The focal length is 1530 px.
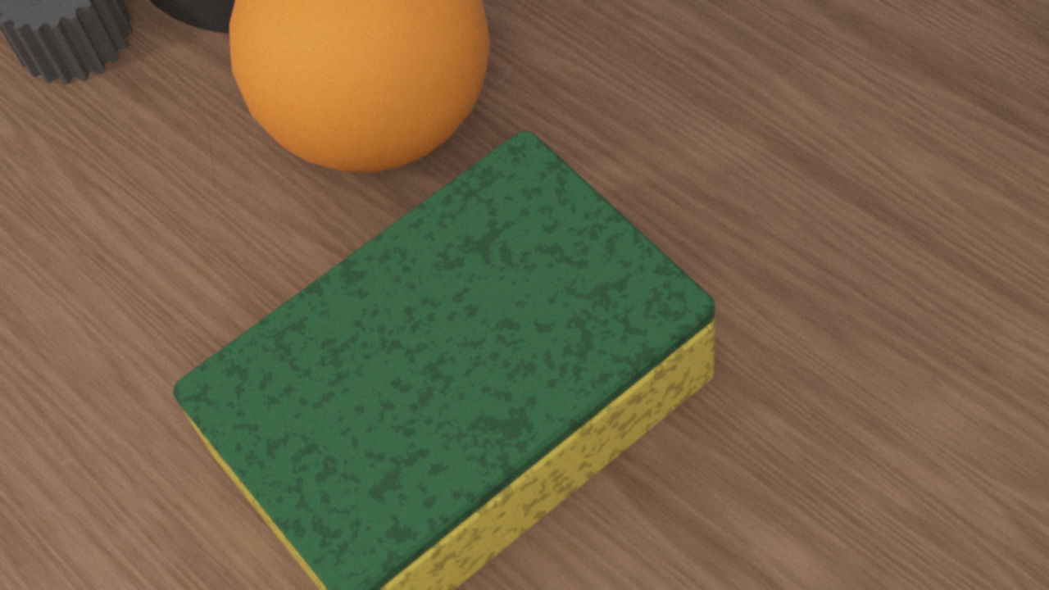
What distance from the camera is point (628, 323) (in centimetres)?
34.3

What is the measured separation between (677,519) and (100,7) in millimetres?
217

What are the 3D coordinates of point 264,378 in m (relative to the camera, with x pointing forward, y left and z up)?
(0.345, 0.059, -0.019)

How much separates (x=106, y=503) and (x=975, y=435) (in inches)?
8.21

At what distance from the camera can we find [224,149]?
42.4cm

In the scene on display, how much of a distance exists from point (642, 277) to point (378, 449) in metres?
0.071

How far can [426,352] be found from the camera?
1.129 feet

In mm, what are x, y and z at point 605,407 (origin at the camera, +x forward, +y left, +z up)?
(338, -18, -25)

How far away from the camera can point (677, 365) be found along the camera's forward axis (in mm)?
350

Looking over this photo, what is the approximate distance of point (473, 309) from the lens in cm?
34.9

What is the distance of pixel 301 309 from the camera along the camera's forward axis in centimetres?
35.3

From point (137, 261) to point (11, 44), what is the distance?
0.082 m

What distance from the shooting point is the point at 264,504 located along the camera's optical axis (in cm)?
33.0

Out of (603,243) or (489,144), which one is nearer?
(603,243)

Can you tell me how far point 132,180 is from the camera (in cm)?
42.1

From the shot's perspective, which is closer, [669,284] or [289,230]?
[669,284]

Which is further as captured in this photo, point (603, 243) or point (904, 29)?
point (904, 29)
